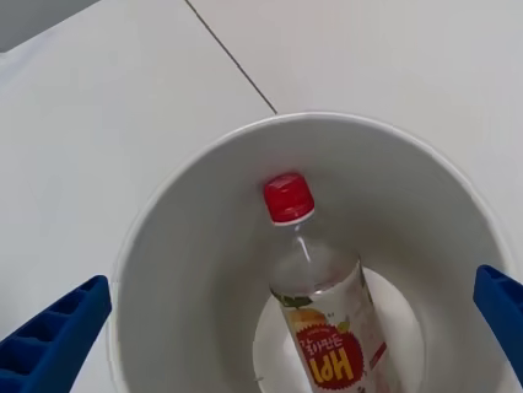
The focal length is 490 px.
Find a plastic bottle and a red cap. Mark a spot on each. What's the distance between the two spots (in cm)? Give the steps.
Plastic bottle: pixel (325, 301), depth ≈ 31.2 cm
Red cap: pixel (285, 198), depth ≈ 31.7 cm
Offset in the image plane ≈ 7.1 cm
Depth offset = 31.7 - 31.2 = 0.5 cm
Straight-line distance = sqrt(offset in the image plane^2 + depth offset^2) = sqrt(7.1^2 + 0.5^2) = 7.1 cm
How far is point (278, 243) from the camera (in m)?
0.40
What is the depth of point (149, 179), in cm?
55.3
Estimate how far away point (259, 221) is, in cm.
36.9
